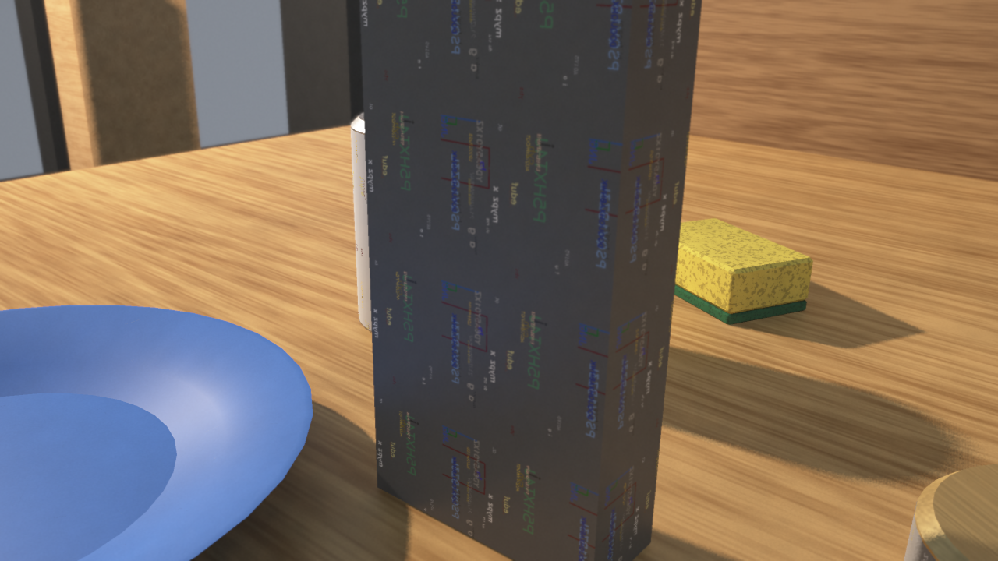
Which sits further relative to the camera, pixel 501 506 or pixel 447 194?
pixel 501 506

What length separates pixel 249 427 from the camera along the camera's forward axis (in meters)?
0.328

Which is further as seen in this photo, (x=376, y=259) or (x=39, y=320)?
(x=39, y=320)

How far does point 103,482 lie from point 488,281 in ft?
0.547

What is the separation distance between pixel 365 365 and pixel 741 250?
0.222 meters

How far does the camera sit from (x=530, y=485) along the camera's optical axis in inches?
10.46

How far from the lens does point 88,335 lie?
0.399 metres

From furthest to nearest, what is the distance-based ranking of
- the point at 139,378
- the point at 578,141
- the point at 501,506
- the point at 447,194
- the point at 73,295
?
the point at 73,295
the point at 139,378
the point at 501,506
the point at 447,194
the point at 578,141

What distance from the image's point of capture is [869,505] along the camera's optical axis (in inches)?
12.31

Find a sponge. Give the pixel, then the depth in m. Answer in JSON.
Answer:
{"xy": [739, 273], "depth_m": 0.457}

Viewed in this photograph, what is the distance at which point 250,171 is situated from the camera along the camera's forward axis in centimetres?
77.8

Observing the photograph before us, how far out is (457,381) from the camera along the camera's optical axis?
274mm

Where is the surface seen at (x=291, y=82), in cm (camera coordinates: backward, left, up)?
(-330.0, 79.1, 75.9)

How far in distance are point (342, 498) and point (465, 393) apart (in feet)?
0.240

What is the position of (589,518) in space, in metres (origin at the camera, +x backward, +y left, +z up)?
(-0.254, -0.027, -0.070)

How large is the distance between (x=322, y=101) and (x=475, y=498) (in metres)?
3.089

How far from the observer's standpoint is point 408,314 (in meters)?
0.280

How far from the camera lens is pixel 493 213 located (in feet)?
0.807
